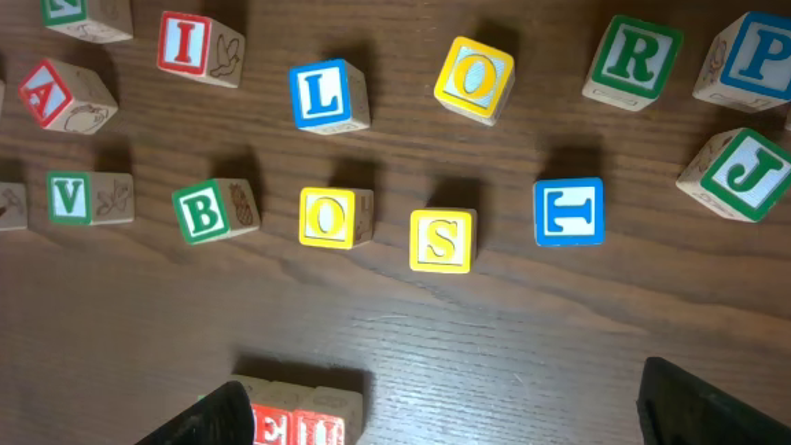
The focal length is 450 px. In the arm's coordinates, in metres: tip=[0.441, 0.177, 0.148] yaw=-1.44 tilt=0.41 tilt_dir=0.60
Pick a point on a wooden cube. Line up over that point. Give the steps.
Wooden cube: at (742, 172)
Going straight down, the gripper lands at: (486, 290)
Offset right in the image ≈ 0.110 m
Offset up in the image ≈ 0.059 m
Image right, in the arm's axes = (cos(yaw), sin(yaw)) = (cos(-1.44), sin(-1.44)) = (0.130, -0.991)
Image up, in the arm's axes = (-sin(yaw), cos(yaw)) = (0.991, 0.130)
Move = offset right × image right + offset up × image up = 0.110 × (0.130, -0.991) + 0.059 × (0.991, 0.130) = (0.073, -0.101) m
New position = tip + move = (0.441, 0.177) + (0.073, -0.101) = (0.514, 0.076) m
Length of the move = √(0.073² + (-0.101)²) = 0.125 m
Already lined up (within 0.02 m)? 0.125 ≥ 0.02, so no
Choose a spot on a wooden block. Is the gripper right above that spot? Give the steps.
Wooden block: at (477, 77)
Going straight down, the gripper lands at: (486, 290)
Offset right in the image ≈ -0.002 m
Offset up in the image ≈ 0.104 m
Image right, in the arm's axes = (cos(yaw), sin(yaw)) = (cos(-1.44), sin(-1.44)) = (0.130, -0.991)
Image up, in the arm's axes = (-sin(yaw), cos(yaw)) = (0.991, 0.130)
Move = offset right × image right + offset up × image up = -0.002 × (0.130, -0.991) + 0.104 × (0.991, 0.130) = (0.103, 0.016) m
New position = tip + move = (0.441, 0.177) + (0.103, 0.016) = (0.544, 0.193) m
Length of the move = √(0.103² + 0.016²) = 0.104 m
Lined up (within 0.02 m)? 0.104 ≥ 0.02, so no
